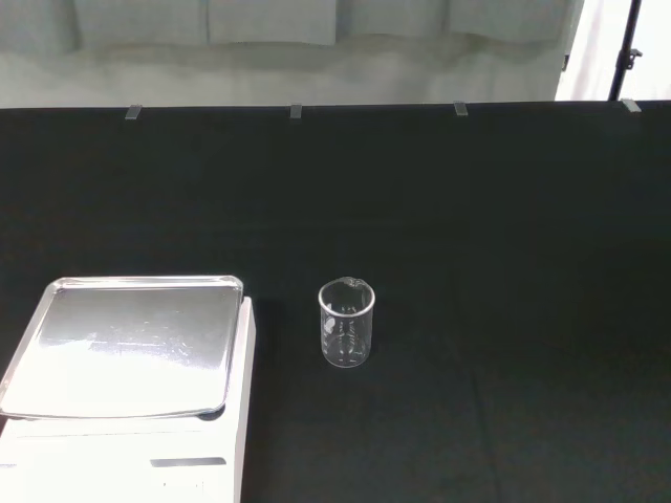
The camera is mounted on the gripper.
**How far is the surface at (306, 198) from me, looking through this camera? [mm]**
Around 855 millimeters

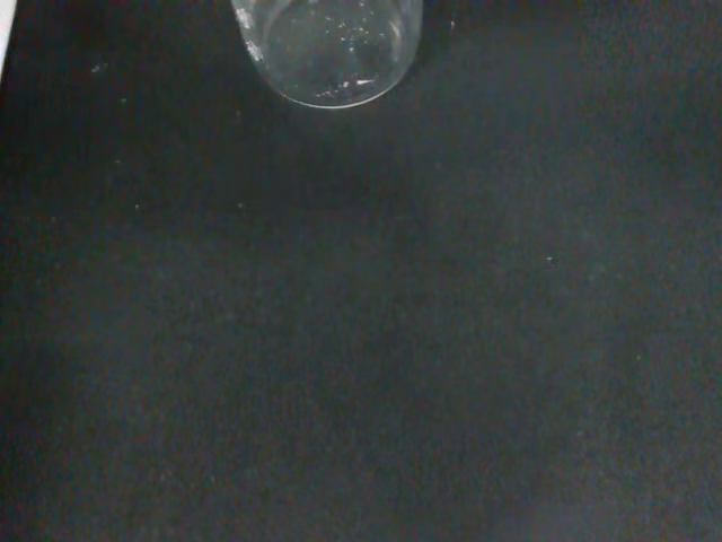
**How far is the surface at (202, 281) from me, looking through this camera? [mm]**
Around 179 millimeters

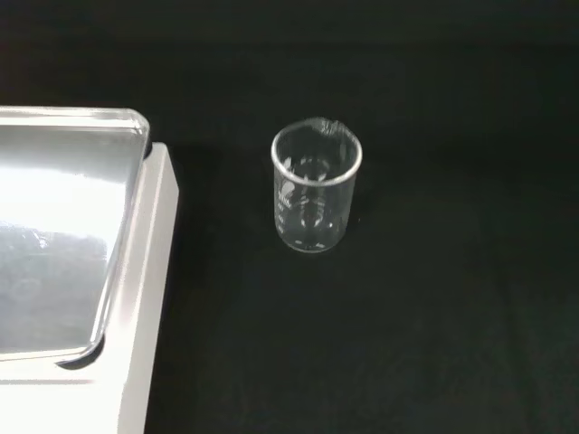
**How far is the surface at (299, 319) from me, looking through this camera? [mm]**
Around 341 millimeters

